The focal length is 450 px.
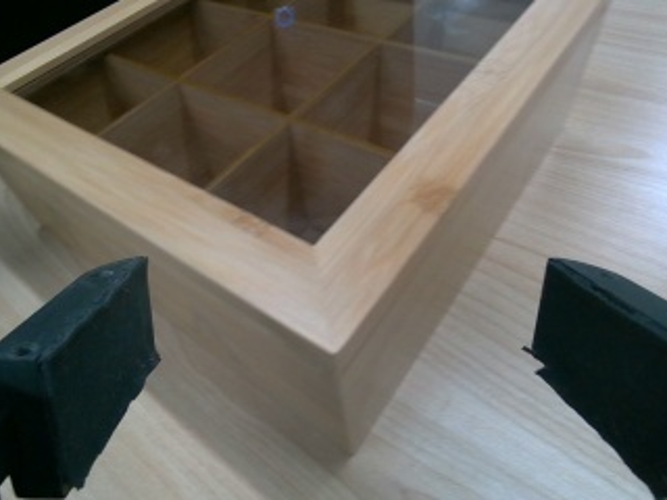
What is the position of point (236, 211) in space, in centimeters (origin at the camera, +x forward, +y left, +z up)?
(13.4, 2.9, 1.2)

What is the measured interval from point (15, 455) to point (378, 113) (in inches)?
8.30

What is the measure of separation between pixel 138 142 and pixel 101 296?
15.5 centimetres

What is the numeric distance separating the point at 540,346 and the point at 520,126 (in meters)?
0.098

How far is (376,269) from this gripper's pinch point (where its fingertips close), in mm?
10

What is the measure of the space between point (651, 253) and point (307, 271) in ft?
0.603

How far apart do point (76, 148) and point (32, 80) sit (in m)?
0.080

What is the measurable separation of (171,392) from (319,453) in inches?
2.74

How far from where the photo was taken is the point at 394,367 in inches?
6.44

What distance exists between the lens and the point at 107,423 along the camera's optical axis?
7.1 cm

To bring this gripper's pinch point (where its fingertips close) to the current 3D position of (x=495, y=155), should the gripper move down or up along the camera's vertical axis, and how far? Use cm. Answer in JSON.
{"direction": "up", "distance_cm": 3.7}

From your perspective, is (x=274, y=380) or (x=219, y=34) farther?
(x=219, y=34)

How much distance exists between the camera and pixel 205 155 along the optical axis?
229 mm

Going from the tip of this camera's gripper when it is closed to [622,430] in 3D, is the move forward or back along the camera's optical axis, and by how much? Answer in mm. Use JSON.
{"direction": "back", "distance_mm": 39}

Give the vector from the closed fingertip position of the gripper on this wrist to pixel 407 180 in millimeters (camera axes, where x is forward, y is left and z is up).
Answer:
(22, -20, 27)

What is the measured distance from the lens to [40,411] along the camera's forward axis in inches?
2.25

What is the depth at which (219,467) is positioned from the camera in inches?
6.76

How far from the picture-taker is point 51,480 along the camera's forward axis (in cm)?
6.0

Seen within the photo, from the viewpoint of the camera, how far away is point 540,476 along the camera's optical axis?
16.4 centimetres

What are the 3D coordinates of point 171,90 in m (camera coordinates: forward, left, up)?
(0.209, 0.076, 0.075)

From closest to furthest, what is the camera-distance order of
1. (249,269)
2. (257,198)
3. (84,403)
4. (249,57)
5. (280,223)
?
(84,403), (249,269), (257,198), (280,223), (249,57)

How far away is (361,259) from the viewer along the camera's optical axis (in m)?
0.118

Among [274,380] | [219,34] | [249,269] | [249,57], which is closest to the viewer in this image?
[249,269]

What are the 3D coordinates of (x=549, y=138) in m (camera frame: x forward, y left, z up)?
(0.243, -0.112, 0.058)

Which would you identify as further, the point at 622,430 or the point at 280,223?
the point at 280,223

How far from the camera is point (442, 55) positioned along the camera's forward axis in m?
0.208

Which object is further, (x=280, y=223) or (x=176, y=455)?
(x=280, y=223)
